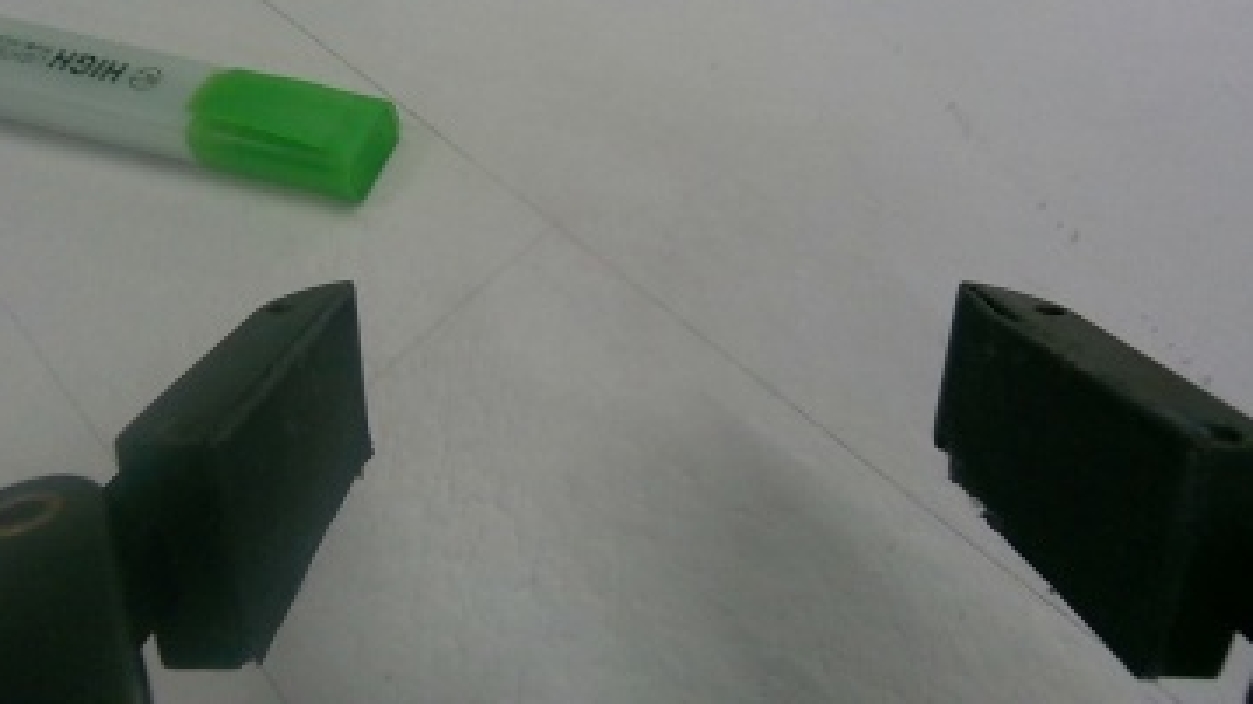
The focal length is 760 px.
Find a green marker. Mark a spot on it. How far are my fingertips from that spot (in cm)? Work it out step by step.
Where the fingertips would meet: at (643, 327), depth ≈ 11.2 cm
Green marker: at (292, 134), depth ≈ 16.2 cm
Ahead = object depth − fingertip depth = 16.2 − 11.2 = 5.0 cm
Right of the fingertips ≈ -7.1 cm
Down from the fingertips ≈ -3.8 cm
Distance = √(ahead² + right² + down²) = √(5.0² + (-7.1)² + (-3.8)²) = 9.5 cm
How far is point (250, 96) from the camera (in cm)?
16.8
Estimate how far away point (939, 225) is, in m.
0.16
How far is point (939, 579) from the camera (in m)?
0.13
